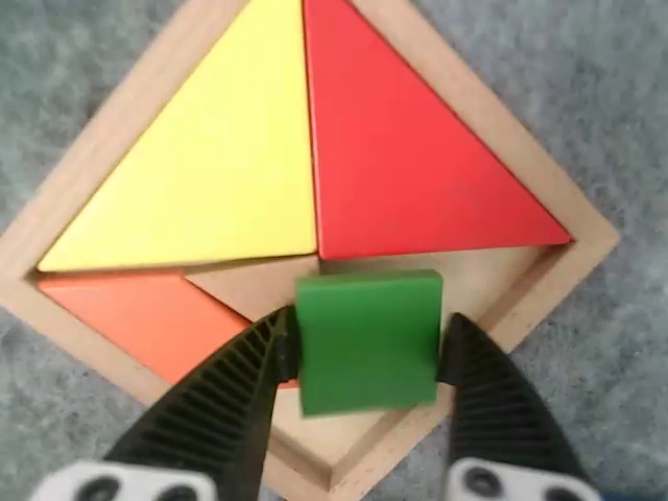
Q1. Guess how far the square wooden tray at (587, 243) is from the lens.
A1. approximately 13.0 centimetres

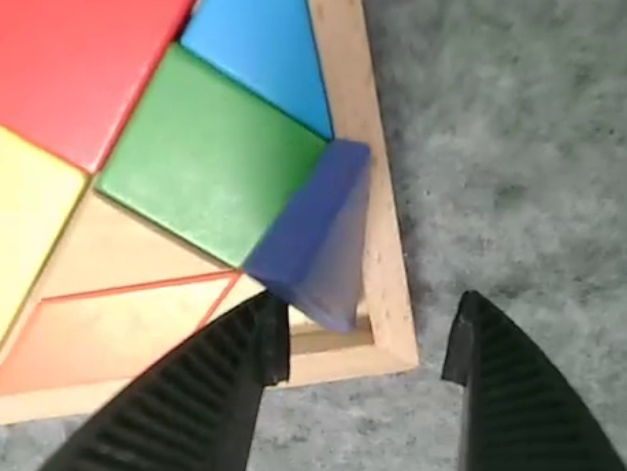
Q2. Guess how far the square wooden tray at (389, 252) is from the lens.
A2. approximately 14.4 centimetres

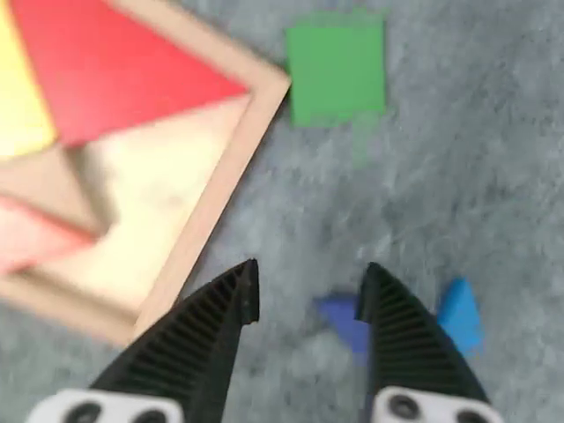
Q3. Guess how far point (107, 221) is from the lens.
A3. approximately 15.7 centimetres

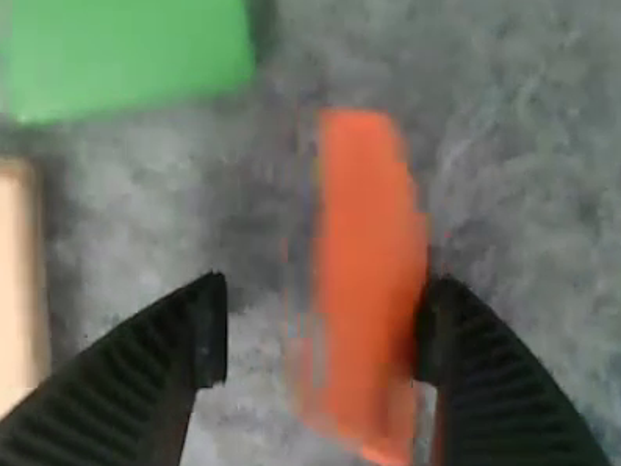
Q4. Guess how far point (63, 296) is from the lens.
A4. approximately 12.3 centimetres

